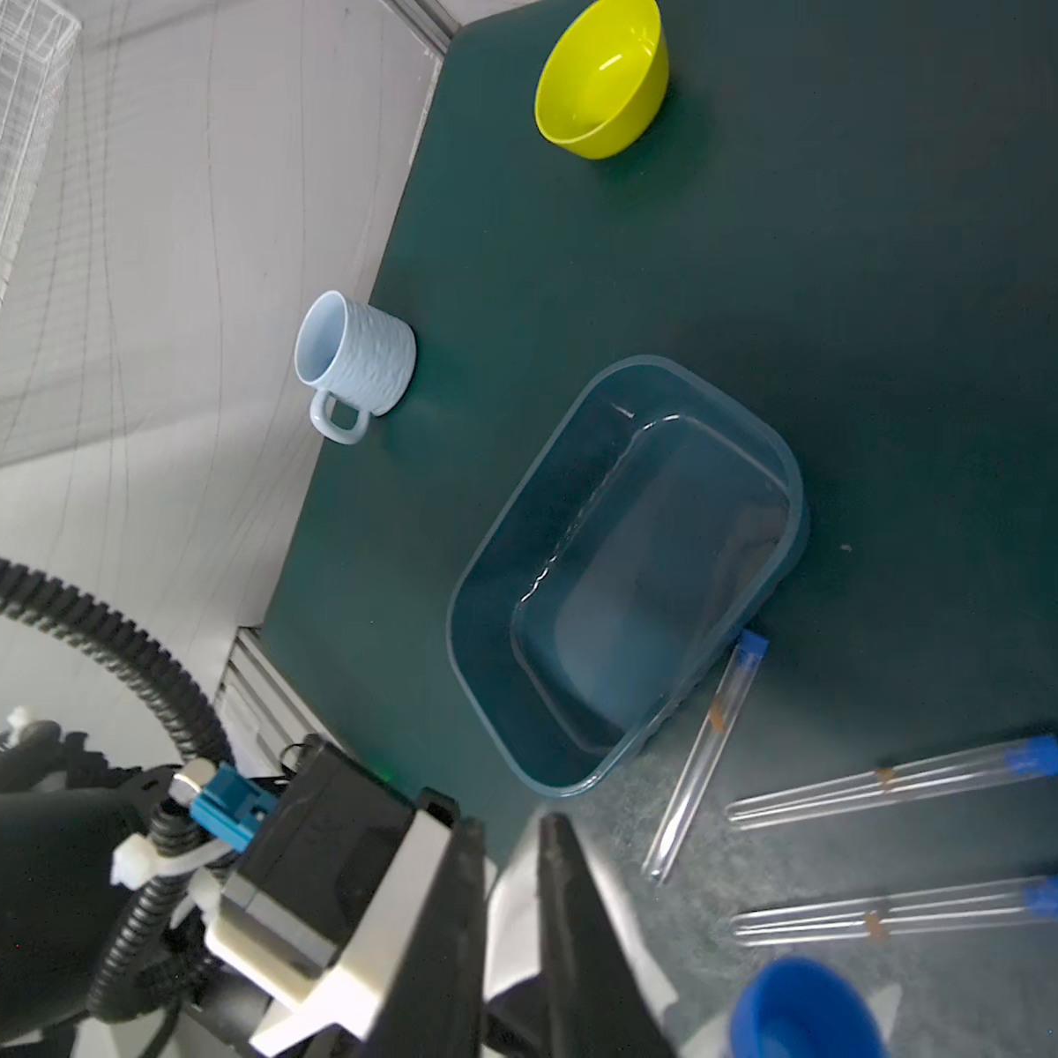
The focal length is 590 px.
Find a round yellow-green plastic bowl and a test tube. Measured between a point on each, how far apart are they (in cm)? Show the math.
Round yellow-green plastic bowl: at (608, 63), depth ≈ 50.8 cm
Test tube: at (749, 648), depth ≈ 35.3 cm
Difference across the image ≈ 43.9 cm
Depth difference = 50.8 - 35.3 = 15.5 cm
Total distance = sqrt(difference across the image^2 + depth difference^2) = sqrt(43.9^2 + 15.5^2) = 46.6 cm
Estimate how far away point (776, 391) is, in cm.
37.8
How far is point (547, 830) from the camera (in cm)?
9.6
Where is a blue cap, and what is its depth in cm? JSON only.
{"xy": [1038, 758], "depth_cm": 26.8}
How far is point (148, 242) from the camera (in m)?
0.571
